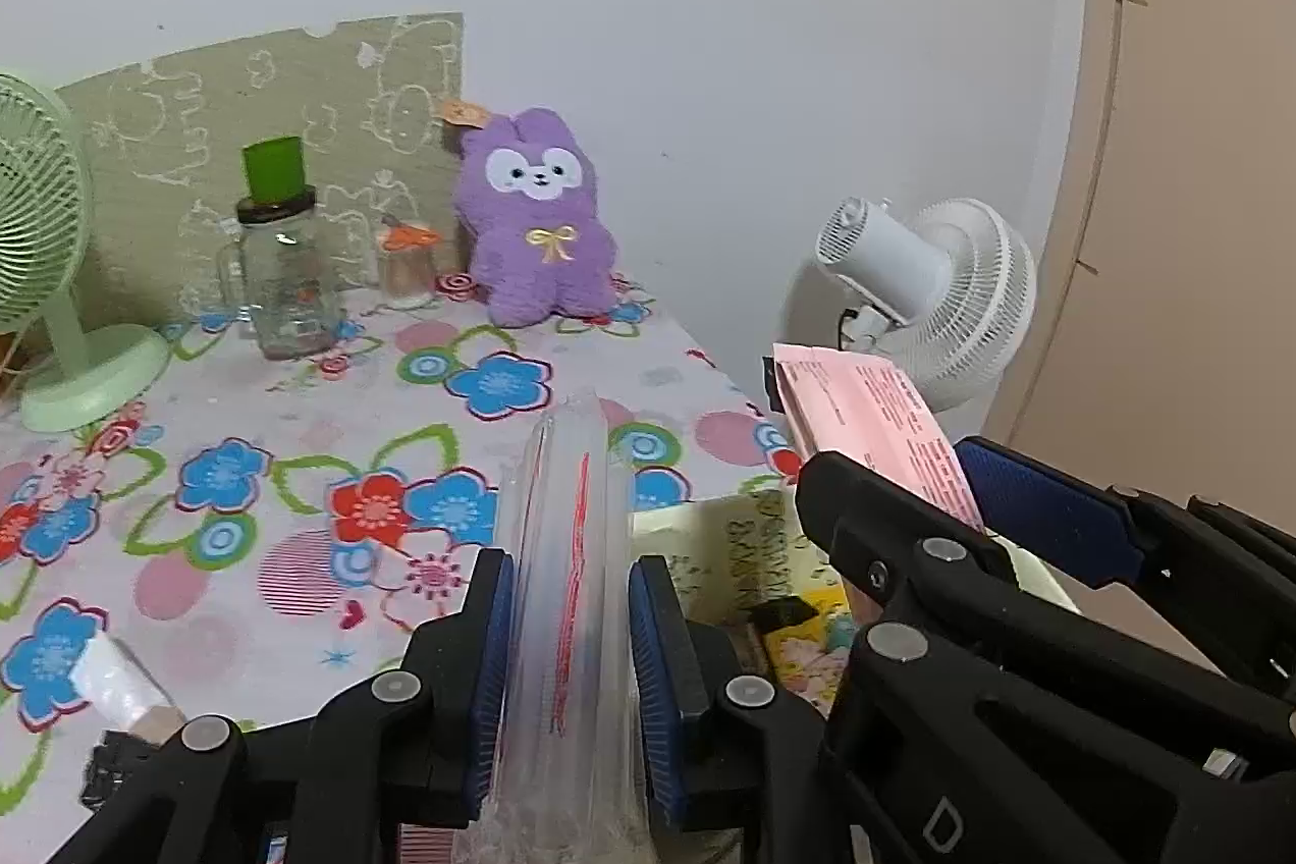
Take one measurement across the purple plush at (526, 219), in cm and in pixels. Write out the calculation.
True size ≈ 11.6 cm
Opposite edges: (473, 231), (596, 204)
Size in pixels = √((596 − 473)² + (231 − 204)²) = 126 px
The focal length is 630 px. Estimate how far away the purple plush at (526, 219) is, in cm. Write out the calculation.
Depth = focal length × true size / size in pixels = 630 × 11.6 / 126 = 58.0 cm
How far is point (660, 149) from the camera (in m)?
0.66
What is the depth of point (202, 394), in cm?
46.7
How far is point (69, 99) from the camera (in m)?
0.42
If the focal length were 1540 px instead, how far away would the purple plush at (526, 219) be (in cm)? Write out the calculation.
Depth = focal length × true size / size in pixels = 1540 × 11.6 / 126 = 141.8 cm
